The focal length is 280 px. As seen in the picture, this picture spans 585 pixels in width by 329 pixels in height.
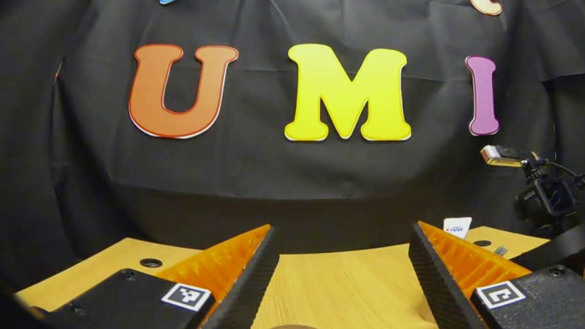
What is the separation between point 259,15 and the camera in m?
0.661

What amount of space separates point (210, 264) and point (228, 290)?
2.1 cm

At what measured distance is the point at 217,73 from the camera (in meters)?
0.639

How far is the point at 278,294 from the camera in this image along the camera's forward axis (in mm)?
457

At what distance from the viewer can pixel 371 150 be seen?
0.679m

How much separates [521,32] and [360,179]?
3.378 feet

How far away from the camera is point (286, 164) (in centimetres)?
65.2

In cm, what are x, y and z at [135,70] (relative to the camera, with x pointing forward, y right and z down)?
(60.9, -43.7, -25.2)

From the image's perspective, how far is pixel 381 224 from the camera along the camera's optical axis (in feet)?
2.288

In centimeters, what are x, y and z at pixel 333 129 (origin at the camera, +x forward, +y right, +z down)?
(66.9, 10.2, -9.8)

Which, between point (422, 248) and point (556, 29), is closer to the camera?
point (422, 248)

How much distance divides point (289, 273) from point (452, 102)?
69.9 cm

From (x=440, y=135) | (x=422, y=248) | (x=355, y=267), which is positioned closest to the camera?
(x=422, y=248)

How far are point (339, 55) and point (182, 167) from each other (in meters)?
0.516

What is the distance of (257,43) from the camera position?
656 mm

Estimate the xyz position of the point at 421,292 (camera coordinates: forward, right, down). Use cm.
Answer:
(43.8, 22.5, 29.7)

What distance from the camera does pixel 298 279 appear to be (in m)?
0.523

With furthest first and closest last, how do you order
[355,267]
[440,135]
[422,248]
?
[440,135]
[355,267]
[422,248]

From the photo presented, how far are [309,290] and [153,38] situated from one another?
781 millimetres

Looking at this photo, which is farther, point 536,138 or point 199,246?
point 536,138

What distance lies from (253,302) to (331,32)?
0.754m

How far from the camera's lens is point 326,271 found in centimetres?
57.3
